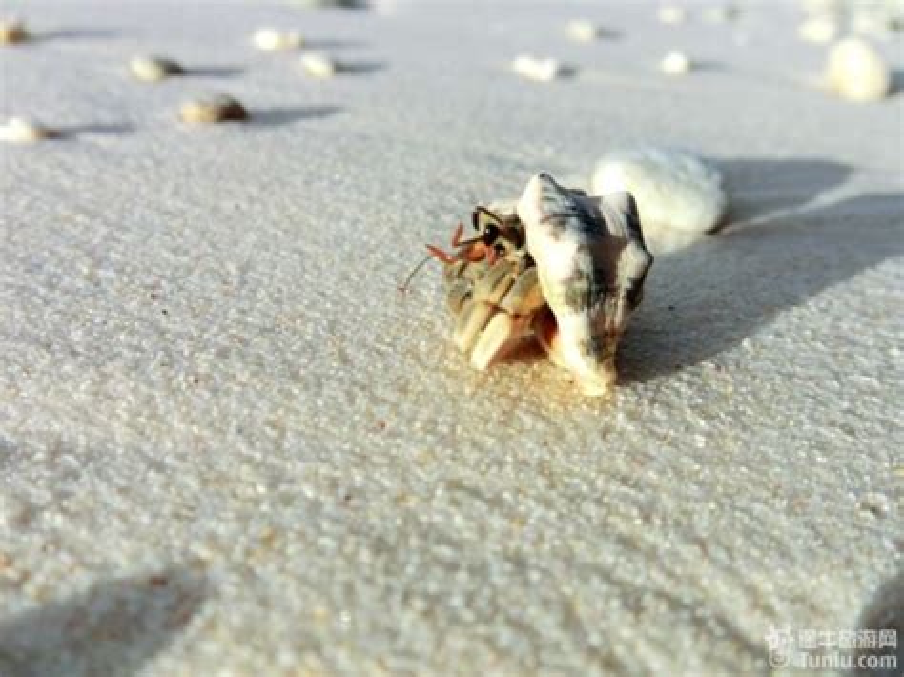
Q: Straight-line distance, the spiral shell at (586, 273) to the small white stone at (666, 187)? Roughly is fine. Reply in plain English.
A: Roughly 6 cm.
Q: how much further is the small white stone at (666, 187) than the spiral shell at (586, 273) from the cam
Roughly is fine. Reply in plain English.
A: 5 cm behind.
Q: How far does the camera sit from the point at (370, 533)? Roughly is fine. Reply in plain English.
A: It's about 14 cm away.
